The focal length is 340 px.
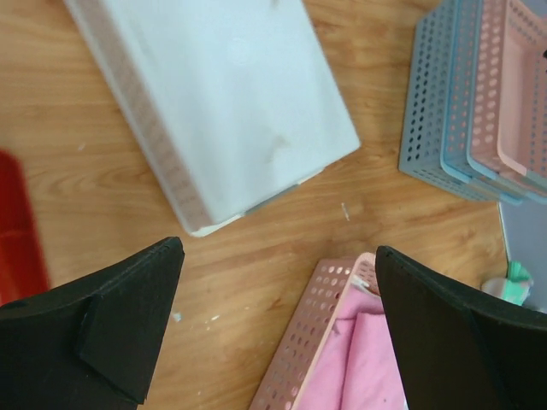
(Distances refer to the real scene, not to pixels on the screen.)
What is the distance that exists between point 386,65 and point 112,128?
0.412 meters

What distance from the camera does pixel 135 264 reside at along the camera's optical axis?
4.23 inches

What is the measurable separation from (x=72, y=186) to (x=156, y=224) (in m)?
0.084

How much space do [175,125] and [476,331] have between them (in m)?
0.258

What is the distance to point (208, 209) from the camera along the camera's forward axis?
28.4cm

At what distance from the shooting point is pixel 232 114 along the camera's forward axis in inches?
11.81

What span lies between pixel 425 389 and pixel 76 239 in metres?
0.313

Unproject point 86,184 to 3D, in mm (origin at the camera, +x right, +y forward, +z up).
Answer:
(-182, 314, 22)

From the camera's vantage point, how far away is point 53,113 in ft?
0.998

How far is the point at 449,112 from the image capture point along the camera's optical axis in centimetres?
44.6

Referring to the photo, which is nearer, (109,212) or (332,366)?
(109,212)

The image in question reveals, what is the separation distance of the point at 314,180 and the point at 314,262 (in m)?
0.107

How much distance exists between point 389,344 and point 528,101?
0.481m

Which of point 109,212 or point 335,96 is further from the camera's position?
point 335,96

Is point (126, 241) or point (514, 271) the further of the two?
point (514, 271)

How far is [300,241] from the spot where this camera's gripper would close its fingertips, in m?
0.276

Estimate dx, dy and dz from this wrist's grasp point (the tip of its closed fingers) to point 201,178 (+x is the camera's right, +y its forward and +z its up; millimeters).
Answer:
(-65, 132, 44)

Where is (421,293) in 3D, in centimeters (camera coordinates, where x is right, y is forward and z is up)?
(4.4, 10.1, -2.6)

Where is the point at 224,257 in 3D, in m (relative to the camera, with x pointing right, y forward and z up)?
(-0.061, 0.374, -0.055)

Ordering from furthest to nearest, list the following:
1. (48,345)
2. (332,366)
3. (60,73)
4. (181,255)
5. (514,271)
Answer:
1. (514,271)
2. (332,366)
3. (60,73)
4. (181,255)
5. (48,345)

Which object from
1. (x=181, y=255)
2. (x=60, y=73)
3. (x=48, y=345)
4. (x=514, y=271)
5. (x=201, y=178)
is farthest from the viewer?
(x=514, y=271)

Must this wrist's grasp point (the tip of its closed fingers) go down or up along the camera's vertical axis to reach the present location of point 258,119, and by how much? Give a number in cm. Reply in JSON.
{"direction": "up", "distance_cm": 10.2}

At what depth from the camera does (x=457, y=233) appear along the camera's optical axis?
576 mm

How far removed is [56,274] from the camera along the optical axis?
29.7 centimetres

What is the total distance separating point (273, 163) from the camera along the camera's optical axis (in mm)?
317

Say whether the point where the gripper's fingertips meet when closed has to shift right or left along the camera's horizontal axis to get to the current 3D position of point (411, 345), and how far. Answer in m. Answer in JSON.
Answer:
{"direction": "right", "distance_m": 0.044}

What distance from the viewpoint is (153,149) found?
316 mm
